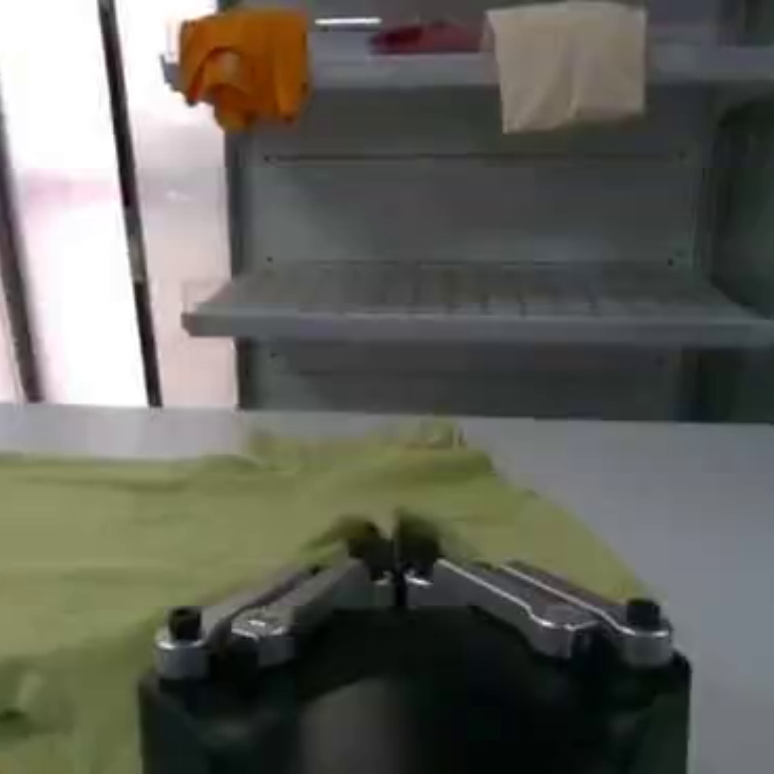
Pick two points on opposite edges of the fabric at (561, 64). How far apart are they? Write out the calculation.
True span ≈ 18.9 cm
Edges: (499, 72), (645, 54)
Span in the image = √((645 − 499)² + (72 − 54)²) = 147 px
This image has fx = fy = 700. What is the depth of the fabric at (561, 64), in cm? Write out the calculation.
Depth = focal length × true span / span in the image = 700 × 18.9 / 147 = 90.0 cm
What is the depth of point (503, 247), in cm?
136.7
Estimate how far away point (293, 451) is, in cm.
47.7
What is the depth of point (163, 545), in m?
0.374
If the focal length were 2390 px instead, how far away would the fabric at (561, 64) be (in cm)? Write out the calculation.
Depth = focal length × true span / span in the image = 2390 × 18.9 / 147 = 307.3 cm
